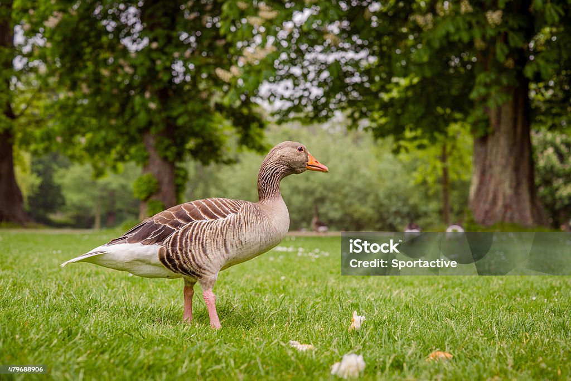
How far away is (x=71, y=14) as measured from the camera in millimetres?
13539

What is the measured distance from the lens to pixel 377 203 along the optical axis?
3384cm

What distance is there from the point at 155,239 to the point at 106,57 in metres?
13.7

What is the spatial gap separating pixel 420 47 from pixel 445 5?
2706 mm

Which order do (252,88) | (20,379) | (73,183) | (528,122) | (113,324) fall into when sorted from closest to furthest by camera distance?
1. (20,379)
2. (113,324)
3. (252,88)
4. (528,122)
5. (73,183)

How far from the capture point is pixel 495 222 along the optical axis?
11.8 m

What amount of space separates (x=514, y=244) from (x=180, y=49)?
9.92 meters

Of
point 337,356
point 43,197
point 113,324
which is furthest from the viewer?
point 43,197

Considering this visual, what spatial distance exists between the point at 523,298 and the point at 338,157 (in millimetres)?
29804

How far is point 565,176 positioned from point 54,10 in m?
24.5

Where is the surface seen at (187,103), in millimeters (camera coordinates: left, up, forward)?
(2934, 2608, 14047)

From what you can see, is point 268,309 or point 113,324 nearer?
point 113,324

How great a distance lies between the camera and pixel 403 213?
109 ft

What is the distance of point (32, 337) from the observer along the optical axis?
8.73 ft

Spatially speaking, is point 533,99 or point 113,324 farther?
point 533,99

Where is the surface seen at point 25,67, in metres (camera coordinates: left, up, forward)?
(11.18, 5.31, 20.17)

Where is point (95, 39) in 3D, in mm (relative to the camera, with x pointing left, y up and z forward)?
(6037, 4791, 14852)

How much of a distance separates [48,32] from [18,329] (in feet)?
41.7

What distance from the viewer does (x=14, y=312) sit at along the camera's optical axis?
332 cm

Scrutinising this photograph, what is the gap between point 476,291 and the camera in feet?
17.7

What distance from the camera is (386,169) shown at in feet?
109

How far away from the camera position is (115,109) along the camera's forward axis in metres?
15.1

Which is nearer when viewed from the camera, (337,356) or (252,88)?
(337,356)
